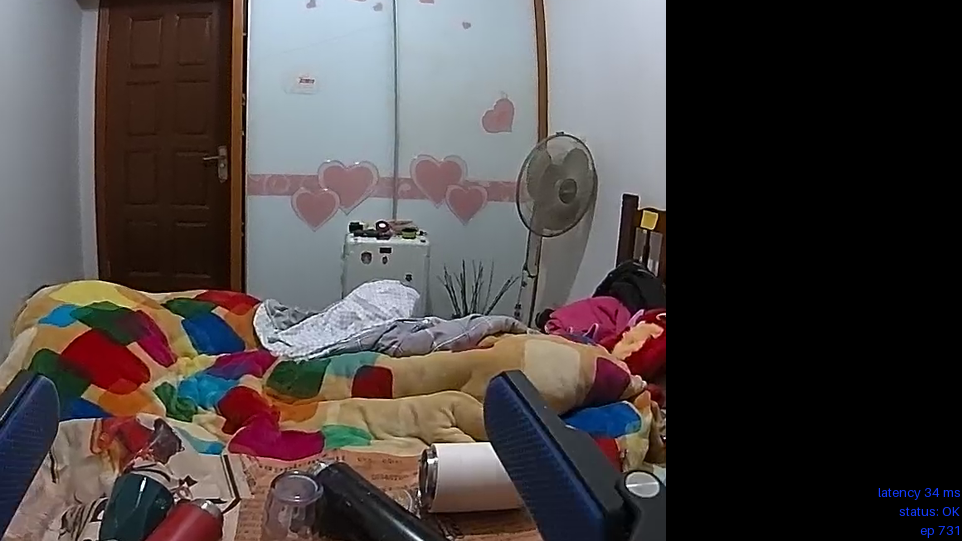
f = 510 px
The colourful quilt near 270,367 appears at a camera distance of 3.6 ft.
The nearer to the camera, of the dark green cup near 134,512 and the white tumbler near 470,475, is the dark green cup.
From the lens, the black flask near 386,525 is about 1.5 ft away.
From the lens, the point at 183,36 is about 8.9 ft away.
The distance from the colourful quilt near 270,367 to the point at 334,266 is 4.6 ft.
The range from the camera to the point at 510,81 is 7.7 ft.
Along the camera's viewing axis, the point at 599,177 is 6.5 ft out.
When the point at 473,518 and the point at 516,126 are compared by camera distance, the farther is the point at 516,126.
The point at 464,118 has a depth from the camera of 7.7 ft.
